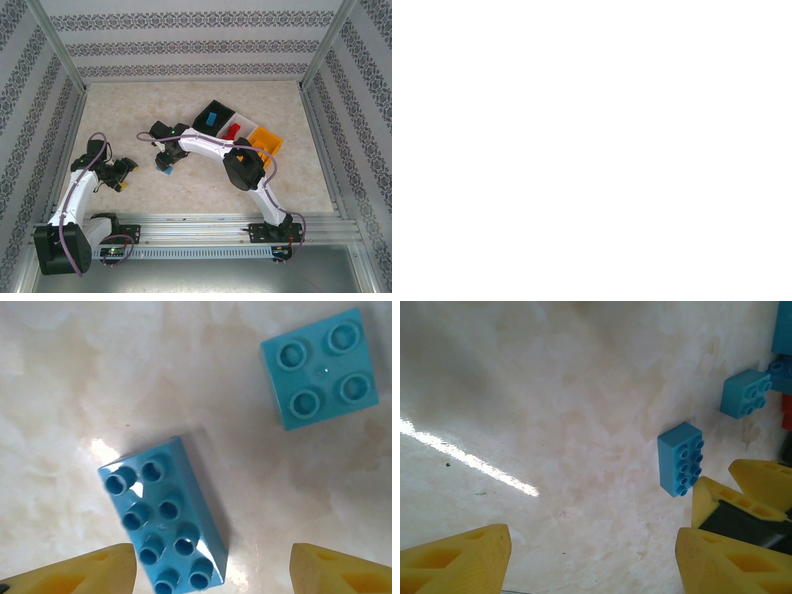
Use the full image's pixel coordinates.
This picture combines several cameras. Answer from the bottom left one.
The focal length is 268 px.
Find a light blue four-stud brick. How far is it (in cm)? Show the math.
Location: (320, 367)
Edges: (272, 385), (369, 355)
Size in pixels = sqrt((369 - 272)^2 + (385 - 355)^2) = 102 px
Real size: about 3.1 cm
Distance = focal length * real size / size in pixels = 268 * 3.1 / 102 = 8.1 cm
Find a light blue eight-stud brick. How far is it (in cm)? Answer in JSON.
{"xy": [164, 517], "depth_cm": 10.5}
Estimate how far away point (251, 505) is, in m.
0.122
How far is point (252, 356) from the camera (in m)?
0.107
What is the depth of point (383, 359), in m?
0.101
